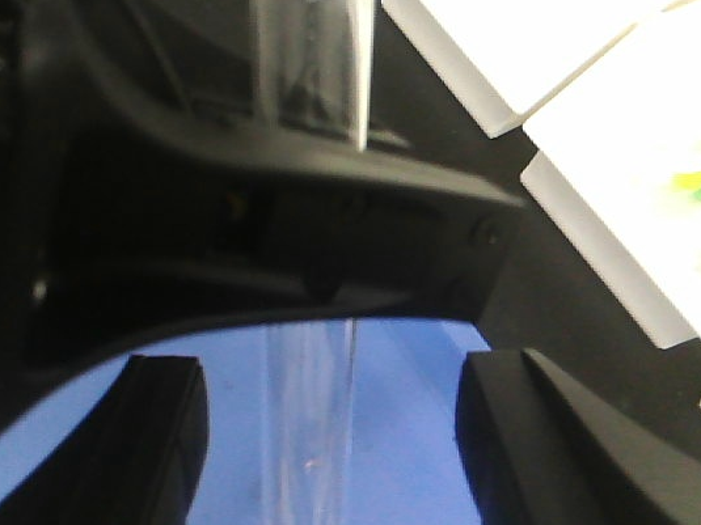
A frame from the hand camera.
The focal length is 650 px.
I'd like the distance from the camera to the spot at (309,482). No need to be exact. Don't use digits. Fifteen centimetres
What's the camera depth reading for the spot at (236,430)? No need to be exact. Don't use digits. Thirty-one centimetres
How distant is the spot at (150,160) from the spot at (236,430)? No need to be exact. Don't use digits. Twenty-six centimetres
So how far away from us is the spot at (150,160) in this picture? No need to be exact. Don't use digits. Seven centimetres
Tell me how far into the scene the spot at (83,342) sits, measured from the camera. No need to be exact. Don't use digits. Eight centimetres
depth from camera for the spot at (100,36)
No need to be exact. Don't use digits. Seven centimetres
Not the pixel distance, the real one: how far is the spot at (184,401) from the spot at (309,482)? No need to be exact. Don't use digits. Seven centimetres
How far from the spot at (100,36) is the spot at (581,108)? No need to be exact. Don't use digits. Thirty-four centimetres
